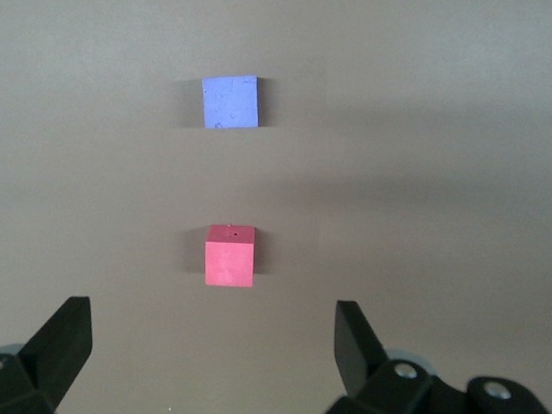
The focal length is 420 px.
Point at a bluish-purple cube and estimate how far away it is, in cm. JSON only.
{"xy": [231, 103], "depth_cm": 47.7}
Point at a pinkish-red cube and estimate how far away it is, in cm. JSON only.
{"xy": [231, 255], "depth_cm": 51.9}
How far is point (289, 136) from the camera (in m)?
0.54
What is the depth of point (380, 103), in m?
0.53
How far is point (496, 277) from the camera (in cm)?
56.8
